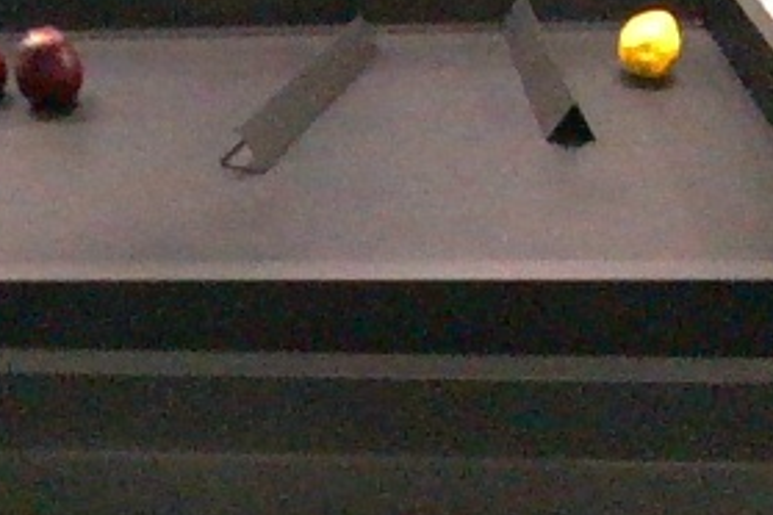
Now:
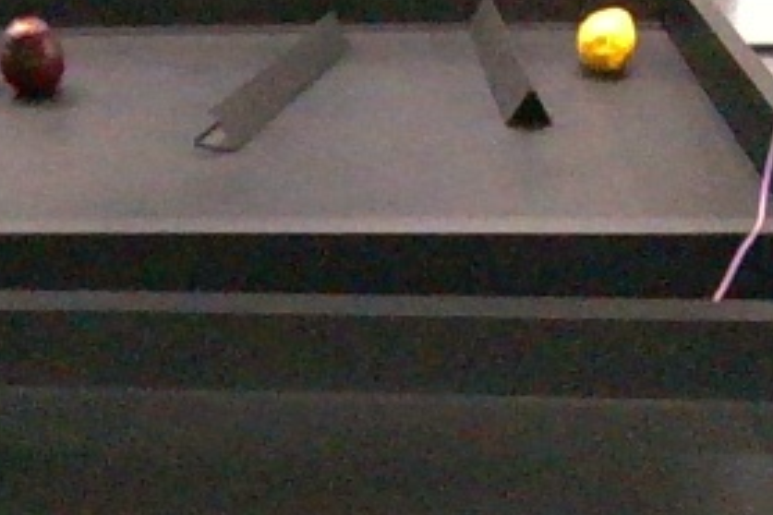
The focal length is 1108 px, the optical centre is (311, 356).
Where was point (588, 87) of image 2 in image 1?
[631, 96]
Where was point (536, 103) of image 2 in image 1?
[578, 118]
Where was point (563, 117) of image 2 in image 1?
[607, 132]
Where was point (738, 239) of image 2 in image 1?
out of view
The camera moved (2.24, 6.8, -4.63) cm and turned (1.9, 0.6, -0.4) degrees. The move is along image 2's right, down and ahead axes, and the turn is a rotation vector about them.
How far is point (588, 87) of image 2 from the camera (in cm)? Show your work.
In image 1: (631, 96)
Lens distortion: small
Corrected for the turn = (631, 96) rotated by (-1.9, -0.6, 0.4) degrees = (618, 137)
Disparity in y = 137 − 87 = 50 px
Pixels from centre = 137 − 356 = -219 px
Depth = (focal length × move down − pixels from centre × move ahead) / disparity = (1108 × 6.8 − (-219) × (-4.63)) / 50 = (7534.4 − 1013.97) / 50 = 6520.43 / 50 = 130.4 cm
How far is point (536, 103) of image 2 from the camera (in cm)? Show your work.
In image 1: (578, 118)
Lens distortion: small
Corrected for the turn = (578, 118) rotated by (-1.9, -0.6, 0.4) degrees = (566, 159)
Disparity in y = 159 − 103 = 56 px
Pixels from centre = 159 − 356 = -197 px
Depth = (focal length × move down − pixels from centre × move ahead) / disparity = (1108 × 6.8 − (-197) × (-4.63)) / 56 = (7534.4 − 912.11) / 56 = 6622.29 / 56 = 118.3 cm
